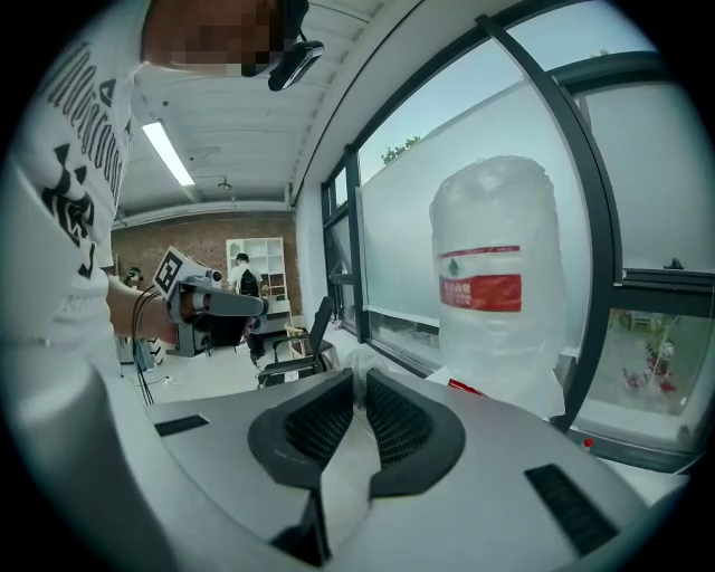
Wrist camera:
Find the distance between the spot at (x=416, y=356) and the camera. (in m) Return JSON. -> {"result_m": 1.31}
Find the distance between the spot at (x=342, y=301) and the camera. (in m) Return JSON. -> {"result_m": 2.53}
Find the distance between the spot at (x=384, y=203) and the camera. (in m) Return JSON. -> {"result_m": 1.34}
Find the distance between the spot at (x=485, y=251) and the camera. (in m) Return JSON. -> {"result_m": 0.22}
Find the distance between the spot at (x=311, y=230) and the camera. (in m) Return JSON. -> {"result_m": 2.46}
Find the distance between the spot at (x=294, y=334) and the camera. (in m) Return JSON. -> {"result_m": 1.53}
